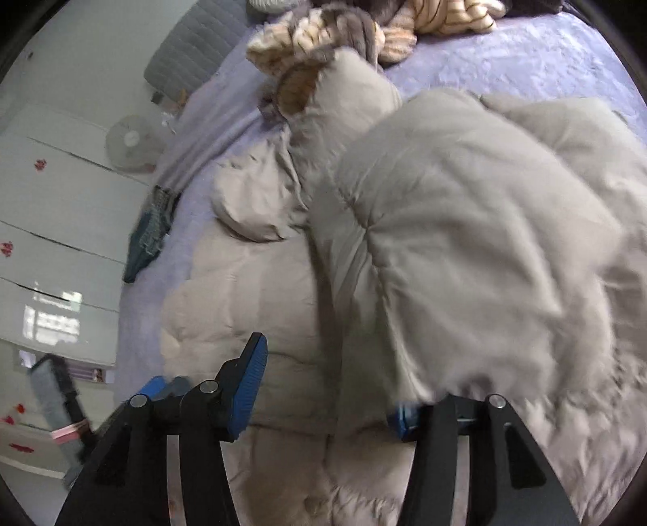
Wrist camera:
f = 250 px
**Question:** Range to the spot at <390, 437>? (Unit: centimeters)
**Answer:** 11 cm

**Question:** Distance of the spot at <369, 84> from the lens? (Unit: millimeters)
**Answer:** 129 mm

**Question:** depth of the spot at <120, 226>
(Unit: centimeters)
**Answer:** 134 cm

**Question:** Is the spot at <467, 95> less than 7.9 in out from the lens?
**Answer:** yes

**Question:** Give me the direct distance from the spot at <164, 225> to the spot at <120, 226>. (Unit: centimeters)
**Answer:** 130 cm

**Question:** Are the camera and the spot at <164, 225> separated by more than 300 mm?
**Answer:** yes

